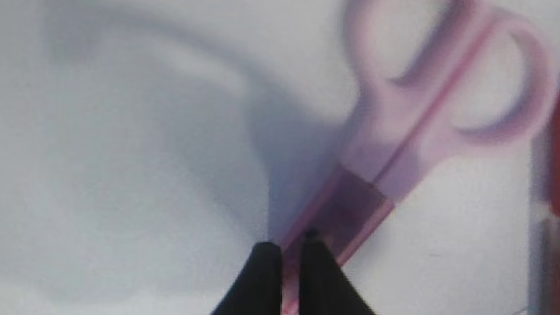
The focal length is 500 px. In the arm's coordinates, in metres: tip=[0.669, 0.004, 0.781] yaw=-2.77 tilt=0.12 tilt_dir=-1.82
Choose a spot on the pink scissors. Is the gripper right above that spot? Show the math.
Pink scissors: pixel (417, 124)
Spot straight below the gripper: (285, 250)
Gap right in the image ~ 0.034 m
Gap up in the image ~ 0.034 m
Image right, in the arm's axes = (cos(yaw), sin(yaw)) = (cos(-2.77), sin(-2.77)) = (-0.932, -0.363)
Image up, in the arm's axes = (-sin(yaw), cos(yaw)) = (0.363, -0.932)
Move = gap right * image right + gap up * image up = 0.034 * (-0.932, -0.363) + 0.034 * (0.363, -0.932) = (-0.019, -0.044) m
Target = tip + move = (0.669, 0.004) + (-0.019, -0.044) = (0.650, -0.040) m
Distance to move = sqrt((-0.019)**2 + (-0.044)**2) = 0.048 m
Lined up (within 0.02 m)? 0.048 >= 0.02, so no
